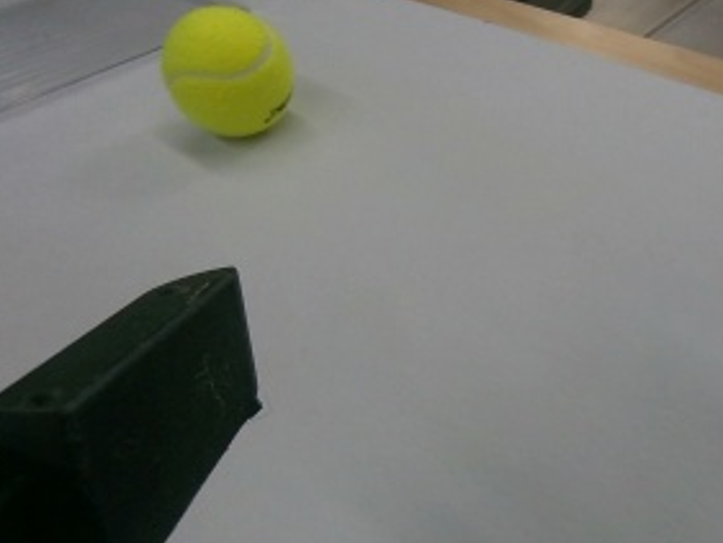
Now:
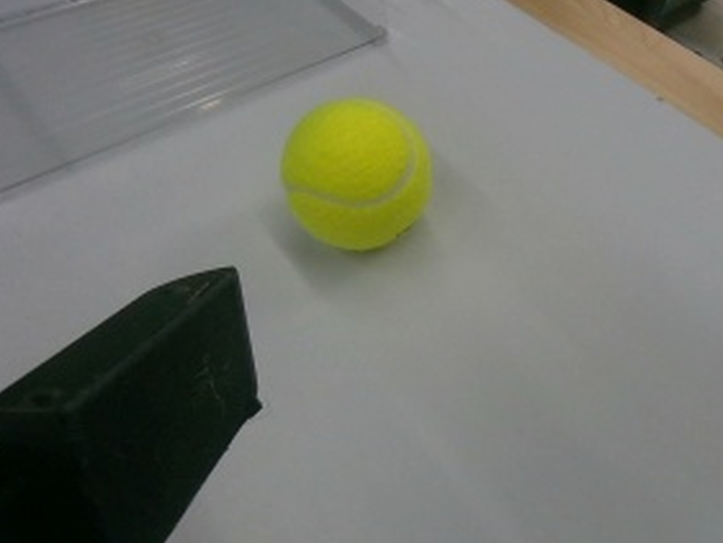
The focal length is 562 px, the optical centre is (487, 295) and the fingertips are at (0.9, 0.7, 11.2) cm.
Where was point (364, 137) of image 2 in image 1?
[225, 22]
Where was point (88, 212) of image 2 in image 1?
out of view
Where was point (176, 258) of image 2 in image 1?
[82, 172]
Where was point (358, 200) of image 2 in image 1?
[228, 72]
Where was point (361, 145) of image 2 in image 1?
[223, 28]
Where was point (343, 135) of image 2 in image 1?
[207, 22]
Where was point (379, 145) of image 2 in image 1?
[238, 28]
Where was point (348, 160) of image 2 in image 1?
[214, 40]
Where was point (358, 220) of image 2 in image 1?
[233, 90]
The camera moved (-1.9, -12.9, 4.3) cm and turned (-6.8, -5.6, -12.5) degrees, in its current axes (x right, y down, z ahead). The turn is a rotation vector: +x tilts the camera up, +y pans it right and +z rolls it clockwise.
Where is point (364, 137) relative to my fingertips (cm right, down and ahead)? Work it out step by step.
Match in image 1: (225, 22)
Lens distortion: small
Without the rotation = (225, 22) rotated by (6.8, 5.6, 12.5) degrees = (346, -101)
Parallax in y = -101 - 137 = -238 px
Pixels from centre = -101 - 295 = -396 px
Depth = (focal length * move down - pixels from centre * move ahead) / parallax = (562 * (-12.9) - (-396) * 4.3) / (-238) = (-7249.8 - (-1702.8)) / (-238) = -5547 / (-238) = 23.3 cm
Right of the camera = (x - centre x) * depth / focal length = (364 - 487) * 23.3 / 562 = -5.1 cm
Down from the camera = (y - centre y) * depth / focal length = (137 - 295) * 23.3 / 562 = -6.6 cm
From the fingertips = (right, down, depth) - fingertips = (-5.1, -6.6, 23.3) - (0.9, 0.7, 11.2) = (-6.0, -7.3, 12.1) cm
Between the fingers? no
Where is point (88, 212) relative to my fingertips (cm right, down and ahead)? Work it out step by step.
Match in image 1: out of view, so can't triangulate
Depth ~ 27.3 cm
Right of the camera ~ -19.6 cm
Down from the camera ~ -4.1 cm
From the fingertips = (right, down, depth) - fingertips = (-19.6, -4.1, 27.3) - (0.9, 0.7, 11.2) = (-20.5, -4.8, 16.1) cm
Between the fingers? no
